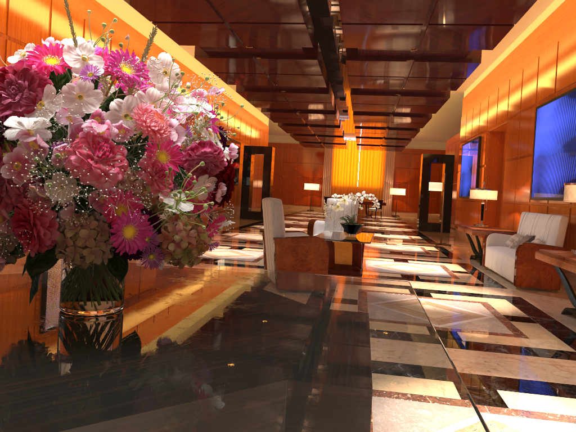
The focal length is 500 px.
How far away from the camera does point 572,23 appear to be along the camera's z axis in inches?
268

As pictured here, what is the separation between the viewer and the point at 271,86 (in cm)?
1130

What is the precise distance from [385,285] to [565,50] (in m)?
6.72

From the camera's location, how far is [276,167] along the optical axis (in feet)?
93.5

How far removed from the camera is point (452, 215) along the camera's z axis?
1843 centimetres

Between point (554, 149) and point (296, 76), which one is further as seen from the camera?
point (296, 76)

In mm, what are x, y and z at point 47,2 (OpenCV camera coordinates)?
(-3168, -2549, 6566)

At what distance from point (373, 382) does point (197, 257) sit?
17.8 inches

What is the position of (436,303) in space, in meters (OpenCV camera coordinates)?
(1.50, 1.08, 5.03)

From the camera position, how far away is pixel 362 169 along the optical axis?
27652 millimetres

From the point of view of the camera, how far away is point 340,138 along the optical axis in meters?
20.0

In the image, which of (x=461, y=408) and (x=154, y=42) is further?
(x=154, y=42)

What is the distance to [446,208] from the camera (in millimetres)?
15915

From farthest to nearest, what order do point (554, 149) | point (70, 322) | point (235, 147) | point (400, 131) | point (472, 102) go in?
point (400, 131) → point (472, 102) → point (554, 149) → point (235, 147) → point (70, 322)

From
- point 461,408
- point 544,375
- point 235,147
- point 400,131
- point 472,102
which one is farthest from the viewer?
point 400,131

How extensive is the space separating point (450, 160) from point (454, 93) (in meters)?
2.33

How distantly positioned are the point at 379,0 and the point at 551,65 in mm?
3352

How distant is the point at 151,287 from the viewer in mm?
1452

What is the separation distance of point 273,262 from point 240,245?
4.02m

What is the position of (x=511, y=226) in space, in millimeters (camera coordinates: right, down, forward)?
(3999, 544, 8936)

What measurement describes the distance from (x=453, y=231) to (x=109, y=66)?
670 inches

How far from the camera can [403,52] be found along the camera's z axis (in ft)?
26.2

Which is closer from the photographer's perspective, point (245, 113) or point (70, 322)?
point (70, 322)
